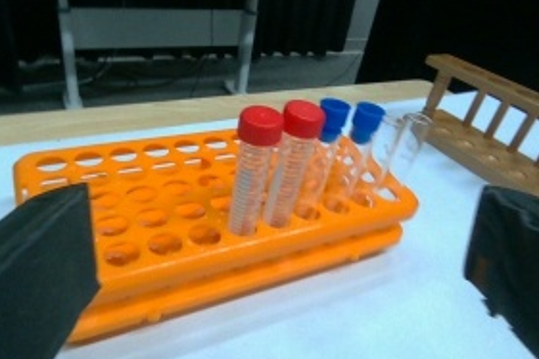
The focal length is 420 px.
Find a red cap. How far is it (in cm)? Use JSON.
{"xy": [259, 118], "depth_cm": 19.7}
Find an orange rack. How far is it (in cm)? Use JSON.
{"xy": [177, 265], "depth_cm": 21.1}
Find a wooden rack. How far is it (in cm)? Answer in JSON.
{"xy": [493, 158], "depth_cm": 42.7}
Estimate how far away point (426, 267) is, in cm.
30.1
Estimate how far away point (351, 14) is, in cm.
257.9
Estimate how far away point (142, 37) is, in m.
1.679
